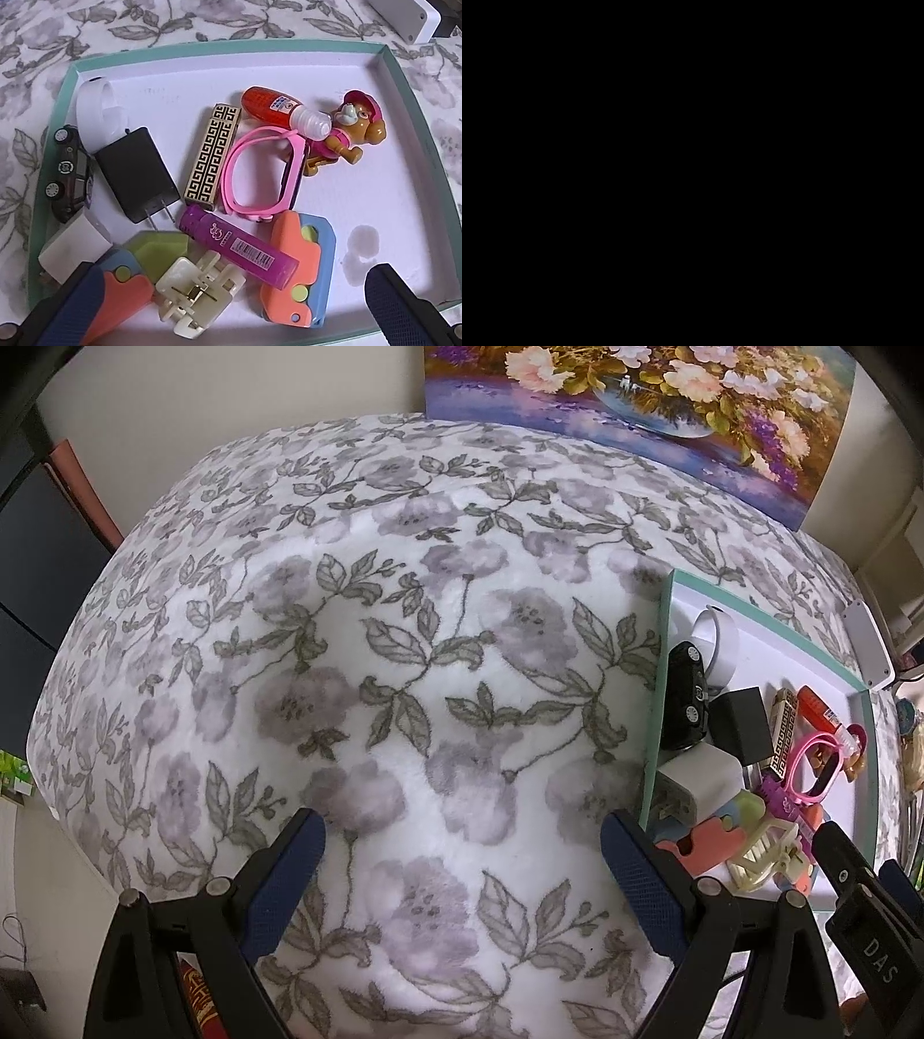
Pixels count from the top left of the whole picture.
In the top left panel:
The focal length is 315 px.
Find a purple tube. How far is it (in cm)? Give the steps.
Position in the image: (237, 247)
Edges: (228, 261), (245, 231)
Apparent size = √((245 − 228)² + (261 − 231)²) = 34 px
Real size ≈ 2.0 cm
Depth = focal length × real size / apparent size = 315 × 2.0 / 34 = 18.5 cm
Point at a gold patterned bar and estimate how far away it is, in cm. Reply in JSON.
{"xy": [212, 158], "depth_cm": 21.4}
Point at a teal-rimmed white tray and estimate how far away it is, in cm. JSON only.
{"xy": [451, 211], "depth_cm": 18.6}
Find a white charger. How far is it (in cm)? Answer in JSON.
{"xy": [73, 247], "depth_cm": 16.4}
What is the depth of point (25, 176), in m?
0.229
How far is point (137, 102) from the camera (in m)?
0.257
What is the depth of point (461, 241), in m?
0.174
